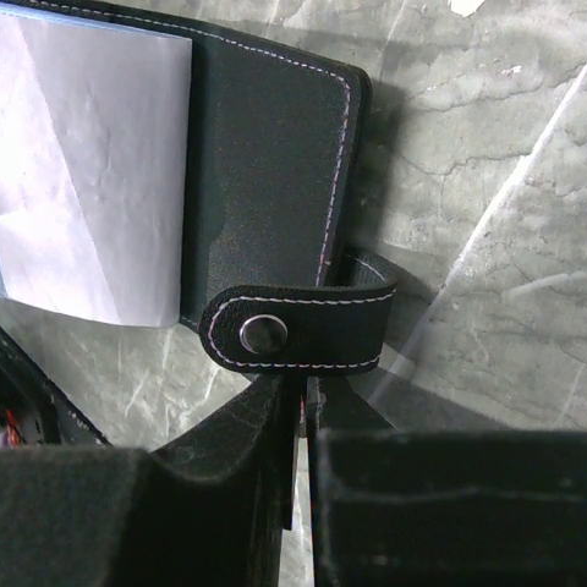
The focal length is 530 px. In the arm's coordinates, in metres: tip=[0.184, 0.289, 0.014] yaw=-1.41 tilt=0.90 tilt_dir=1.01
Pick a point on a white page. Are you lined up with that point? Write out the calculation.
White page: at (72, 86)
Going straight down, the gripper lands at: (323, 350)
Gap right in the image ≈ -0.058 m
Gap up in the image ≈ 0.072 m
Image right, in the arm's axes = (cos(yaw), sin(yaw)) = (cos(-1.41), sin(-1.41)) = (0.160, -0.987)
Image up, in the arm's axes = (-sin(yaw), cos(yaw)) = (0.987, 0.160)
Move = gap right × image right + gap up × image up = -0.058 × (0.160, -0.987) + 0.072 × (0.987, 0.160) = (0.062, 0.069) m
Target = tip + move = (0.184, 0.289) + (0.062, 0.069) = (0.246, 0.358) m
Length of the move = √(0.062² + 0.069²) = 0.093 m
Lined up (within 0.02 m)? 0.093 ≥ 0.02, so no
